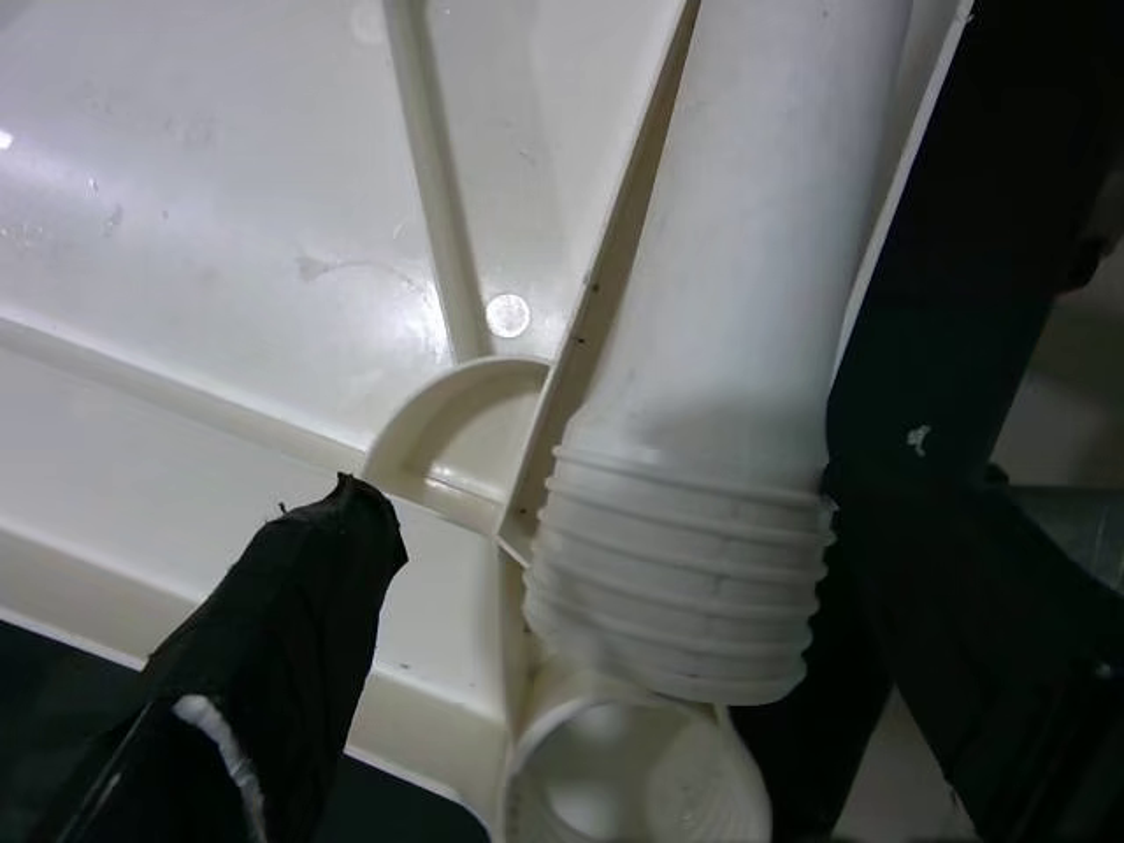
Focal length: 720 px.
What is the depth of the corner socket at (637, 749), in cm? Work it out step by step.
Real size ≈ 5.1 cm
Opposite edges: (513, 749), (743, 749)
Size in the image = 743 - 513 = 230 px
Distance from the camera = focal length * real size / size in the image = 720 * 5.1 / 230 = 16.0 cm
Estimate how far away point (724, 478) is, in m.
0.107
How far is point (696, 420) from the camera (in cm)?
11.1
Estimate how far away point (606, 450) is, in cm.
11.4
